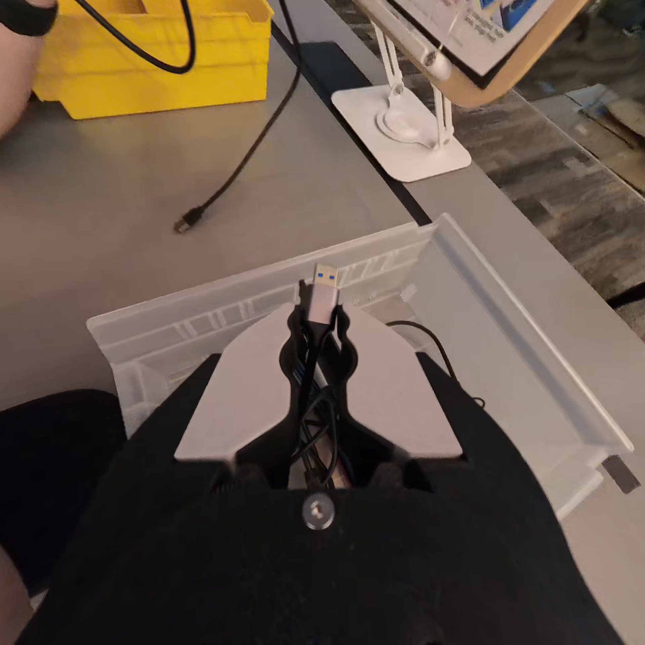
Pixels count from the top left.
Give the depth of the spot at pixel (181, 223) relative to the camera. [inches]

Roughly 12.2 in

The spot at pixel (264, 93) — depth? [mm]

Roughly 420 mm

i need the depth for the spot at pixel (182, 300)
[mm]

Roughly 174 mm

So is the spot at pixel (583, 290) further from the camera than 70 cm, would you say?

No

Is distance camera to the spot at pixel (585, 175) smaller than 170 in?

Yes

